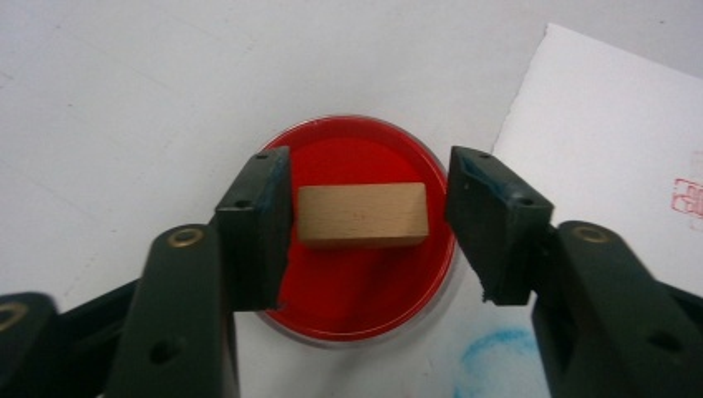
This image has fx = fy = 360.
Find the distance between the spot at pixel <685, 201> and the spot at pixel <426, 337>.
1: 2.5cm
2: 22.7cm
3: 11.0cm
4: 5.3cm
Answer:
3: 11.0cm
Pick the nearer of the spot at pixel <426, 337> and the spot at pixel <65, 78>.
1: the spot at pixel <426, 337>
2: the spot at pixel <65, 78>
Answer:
1: the spot at pixel <426, 337>
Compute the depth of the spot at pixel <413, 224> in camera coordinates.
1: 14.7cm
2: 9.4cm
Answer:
2: 9.4cm
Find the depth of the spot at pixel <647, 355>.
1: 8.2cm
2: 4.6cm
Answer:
2: 4.6cm
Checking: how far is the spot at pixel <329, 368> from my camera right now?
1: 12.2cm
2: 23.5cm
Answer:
1: 12.2cm
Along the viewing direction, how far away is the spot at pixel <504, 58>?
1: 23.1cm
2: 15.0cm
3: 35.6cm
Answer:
2: 15.0cm
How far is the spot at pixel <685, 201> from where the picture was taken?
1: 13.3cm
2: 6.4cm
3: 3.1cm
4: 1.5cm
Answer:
1: 13.3cm
